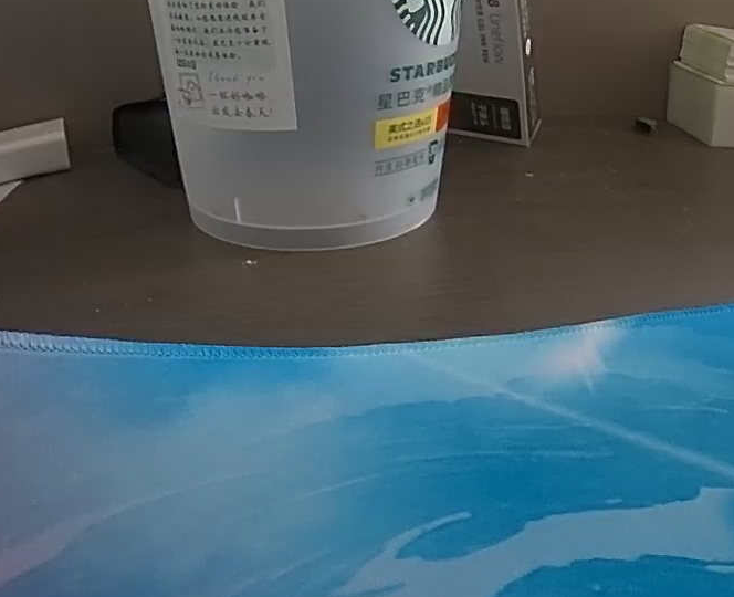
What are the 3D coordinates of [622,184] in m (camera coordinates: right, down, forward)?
(0.129, -0.061, 0.403)

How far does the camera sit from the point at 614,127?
1.629ft

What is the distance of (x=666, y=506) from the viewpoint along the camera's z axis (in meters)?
0.190

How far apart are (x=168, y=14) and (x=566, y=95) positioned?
29.0 cm

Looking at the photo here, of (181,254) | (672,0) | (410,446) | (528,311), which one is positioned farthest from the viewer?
(672,0)

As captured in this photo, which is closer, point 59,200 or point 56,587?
point 56,587

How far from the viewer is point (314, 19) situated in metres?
0.278

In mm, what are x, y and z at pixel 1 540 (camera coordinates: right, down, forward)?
(-86, 54, 173)

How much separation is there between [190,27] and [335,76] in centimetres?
5.7

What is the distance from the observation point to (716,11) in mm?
496

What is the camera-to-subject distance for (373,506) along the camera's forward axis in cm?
19.0

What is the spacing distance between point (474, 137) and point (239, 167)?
0.623 ft

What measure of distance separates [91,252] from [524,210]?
19.0cm

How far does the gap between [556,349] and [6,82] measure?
347mm

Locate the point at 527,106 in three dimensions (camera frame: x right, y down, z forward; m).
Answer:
(0.086, -0.106, 0.434)

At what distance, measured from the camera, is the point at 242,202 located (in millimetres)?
323

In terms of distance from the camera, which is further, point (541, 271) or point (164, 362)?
point (541, 271)

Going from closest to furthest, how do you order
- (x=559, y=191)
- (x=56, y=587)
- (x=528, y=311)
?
(x=56, y=587)
(x=528, y=311)
(x=559, y=191)

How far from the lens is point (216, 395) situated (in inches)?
8.58

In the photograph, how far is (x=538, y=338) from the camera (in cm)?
26.1

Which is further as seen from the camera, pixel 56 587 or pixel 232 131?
pixel 232 131

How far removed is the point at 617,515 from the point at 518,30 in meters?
0.283

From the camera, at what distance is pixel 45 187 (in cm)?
40.9
